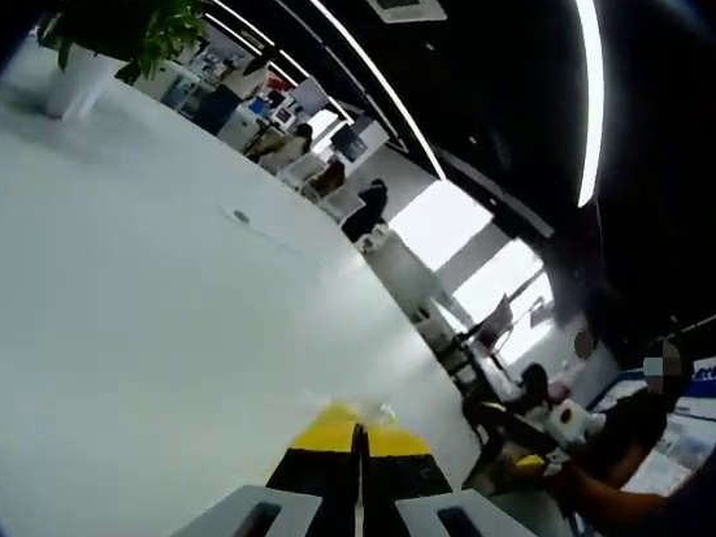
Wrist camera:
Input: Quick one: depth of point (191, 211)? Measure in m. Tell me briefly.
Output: It's 0.35 m away.
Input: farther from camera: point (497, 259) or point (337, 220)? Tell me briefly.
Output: Looks like point (497, 259).
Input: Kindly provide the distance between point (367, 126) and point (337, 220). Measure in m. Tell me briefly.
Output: About 3.60 m, straight-line.
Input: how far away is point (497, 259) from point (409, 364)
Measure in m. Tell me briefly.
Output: About 4.28 m apart.
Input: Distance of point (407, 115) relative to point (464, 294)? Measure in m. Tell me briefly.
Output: approx 3.03 m
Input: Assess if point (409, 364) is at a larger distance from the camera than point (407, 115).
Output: no
